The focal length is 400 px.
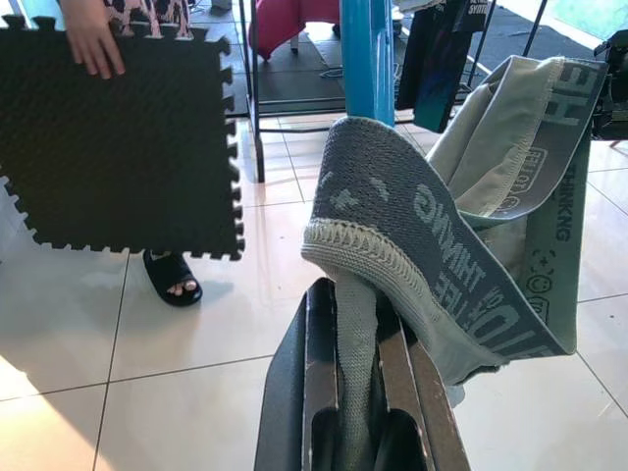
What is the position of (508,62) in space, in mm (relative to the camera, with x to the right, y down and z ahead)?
(129, -116, 267)

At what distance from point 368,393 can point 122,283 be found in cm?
112.8

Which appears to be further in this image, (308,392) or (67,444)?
(67,444)

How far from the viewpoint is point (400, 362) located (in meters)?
0.072

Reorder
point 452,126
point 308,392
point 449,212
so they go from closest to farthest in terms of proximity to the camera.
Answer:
point 308,392
point 449,212
point 452,126

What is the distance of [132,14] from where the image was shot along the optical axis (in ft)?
2.403

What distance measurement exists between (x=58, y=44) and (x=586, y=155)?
2.588 feet

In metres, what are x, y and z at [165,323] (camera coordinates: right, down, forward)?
(-0.372, 0.217, 0.980)

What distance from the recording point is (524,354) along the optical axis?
0.164 metres

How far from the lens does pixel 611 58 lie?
9.89 inches

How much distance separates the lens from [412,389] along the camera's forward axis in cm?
6.8

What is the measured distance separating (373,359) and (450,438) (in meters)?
0.018

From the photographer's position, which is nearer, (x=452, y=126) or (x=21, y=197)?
(x=452, y=126)

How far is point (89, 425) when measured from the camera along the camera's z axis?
32.33 inches

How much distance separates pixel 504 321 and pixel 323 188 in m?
0.095

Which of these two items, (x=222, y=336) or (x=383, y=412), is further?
(x=222, y=336)

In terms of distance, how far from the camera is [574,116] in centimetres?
24.6

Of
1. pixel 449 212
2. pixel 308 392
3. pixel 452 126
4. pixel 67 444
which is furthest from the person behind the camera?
pixel 67 444

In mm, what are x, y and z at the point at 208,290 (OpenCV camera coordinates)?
(-286, 148, 1055)

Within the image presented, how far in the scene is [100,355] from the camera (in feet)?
3.013

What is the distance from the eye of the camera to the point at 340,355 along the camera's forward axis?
0.074 meters

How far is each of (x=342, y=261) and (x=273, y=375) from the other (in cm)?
2.5

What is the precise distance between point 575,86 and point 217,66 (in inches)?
23.61
